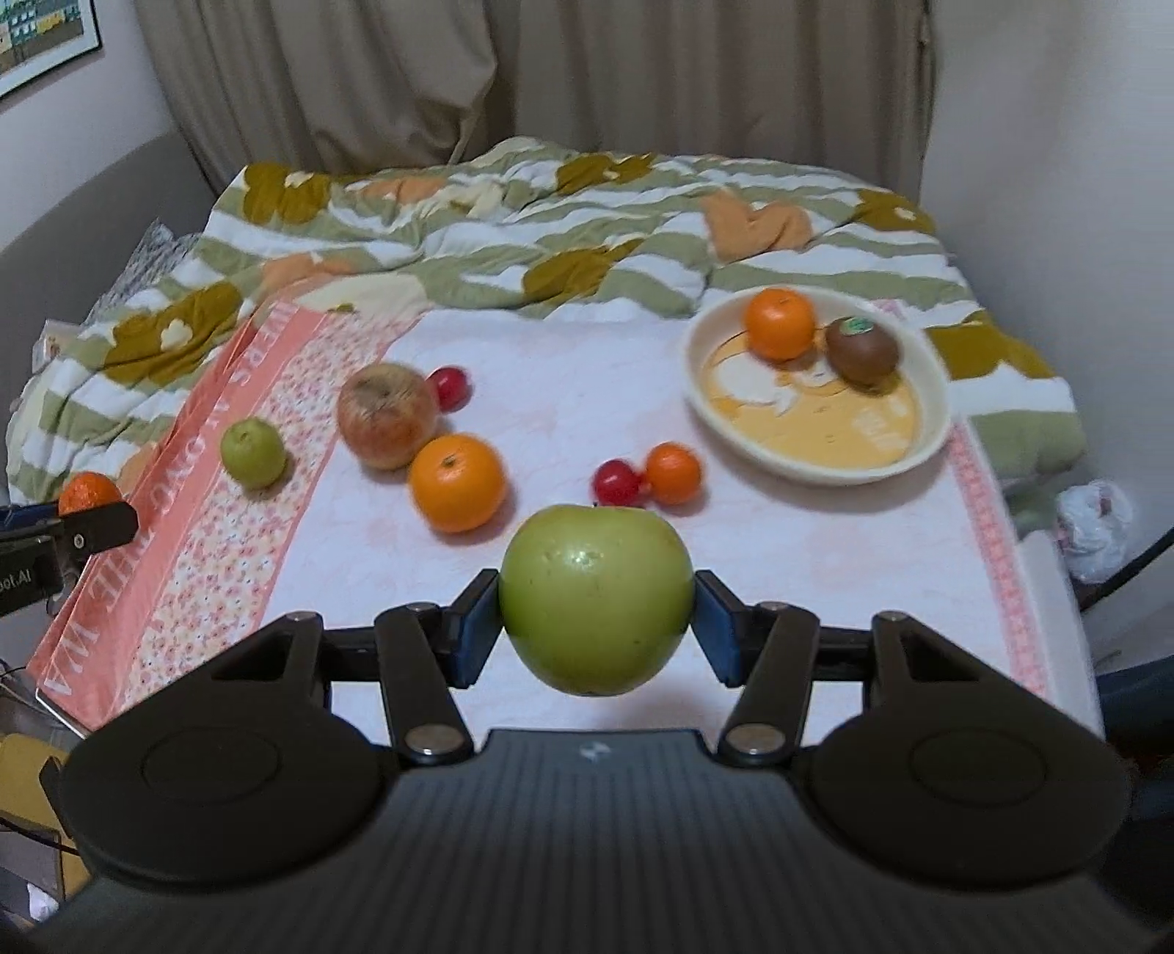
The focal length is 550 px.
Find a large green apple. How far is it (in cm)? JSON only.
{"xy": [596, 584], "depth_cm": 11.5}
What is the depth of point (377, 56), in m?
1.05
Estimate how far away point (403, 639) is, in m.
0.09
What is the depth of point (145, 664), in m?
0.26
